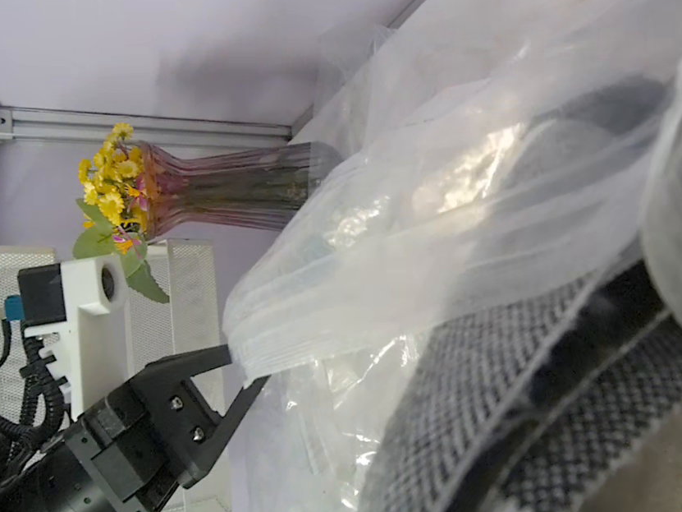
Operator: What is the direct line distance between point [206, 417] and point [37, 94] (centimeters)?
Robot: 50.6cm.
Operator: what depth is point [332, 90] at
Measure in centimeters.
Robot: 65.9cm.
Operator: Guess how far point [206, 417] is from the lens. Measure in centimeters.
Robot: 35.0cm.
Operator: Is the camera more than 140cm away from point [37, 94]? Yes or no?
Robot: No.
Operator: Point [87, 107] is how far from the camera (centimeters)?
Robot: 72.9cm.
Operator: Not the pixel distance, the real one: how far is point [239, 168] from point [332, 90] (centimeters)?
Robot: 14.9cm.
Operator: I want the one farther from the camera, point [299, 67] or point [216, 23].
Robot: Point [299, 67].
